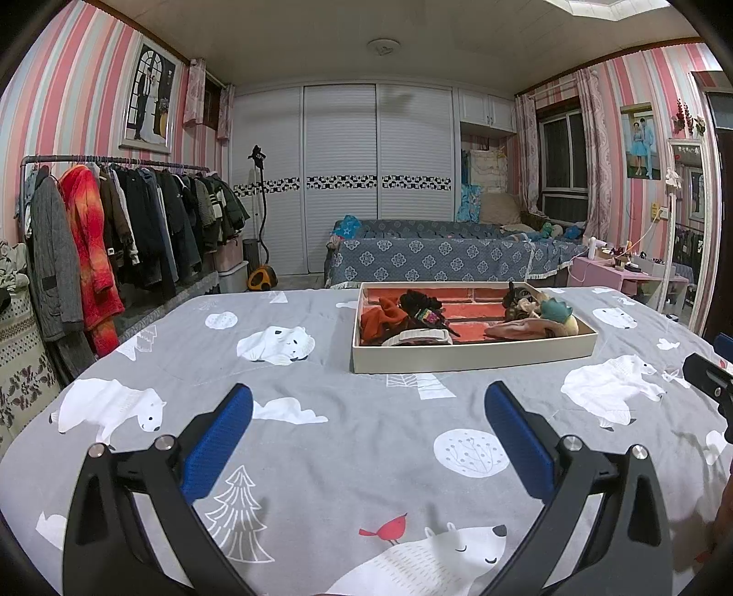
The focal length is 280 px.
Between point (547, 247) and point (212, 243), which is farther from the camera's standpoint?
point (212, 243)

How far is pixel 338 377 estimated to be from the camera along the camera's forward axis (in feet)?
0.982

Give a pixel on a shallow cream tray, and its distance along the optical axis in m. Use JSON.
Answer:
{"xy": [472, 356], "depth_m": 0.296}

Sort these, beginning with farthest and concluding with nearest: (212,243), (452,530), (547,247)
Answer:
1. (212,243)
2. (547,247)
3. (452,530)

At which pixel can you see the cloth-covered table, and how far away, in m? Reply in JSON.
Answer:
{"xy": [284, 449], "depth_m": 0.197}

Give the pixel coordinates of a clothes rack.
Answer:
(115, 239)

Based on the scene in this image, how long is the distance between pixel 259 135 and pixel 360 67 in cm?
155.5

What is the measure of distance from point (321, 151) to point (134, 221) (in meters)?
2.623

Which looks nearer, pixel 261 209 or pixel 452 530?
pixel 452 530

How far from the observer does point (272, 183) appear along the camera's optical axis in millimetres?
3219

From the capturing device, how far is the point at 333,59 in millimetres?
2381

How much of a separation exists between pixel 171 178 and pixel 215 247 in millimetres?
758

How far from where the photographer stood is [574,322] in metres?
0.294

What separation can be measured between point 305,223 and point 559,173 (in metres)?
3.316

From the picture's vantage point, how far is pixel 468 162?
131.55 inches

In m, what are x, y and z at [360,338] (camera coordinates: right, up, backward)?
(-0.009, -0.046, -0.355)

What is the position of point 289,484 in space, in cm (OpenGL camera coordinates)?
(-5.5, -13.0, -16.4)

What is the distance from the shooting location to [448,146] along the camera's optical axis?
10.396 ft

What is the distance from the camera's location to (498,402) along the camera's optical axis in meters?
0.092

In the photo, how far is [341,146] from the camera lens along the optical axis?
313.8 cm

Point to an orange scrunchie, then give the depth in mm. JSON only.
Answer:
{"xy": [383, 317], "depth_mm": 346}

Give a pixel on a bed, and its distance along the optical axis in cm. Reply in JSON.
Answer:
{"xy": [440, 262], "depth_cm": 160.4}
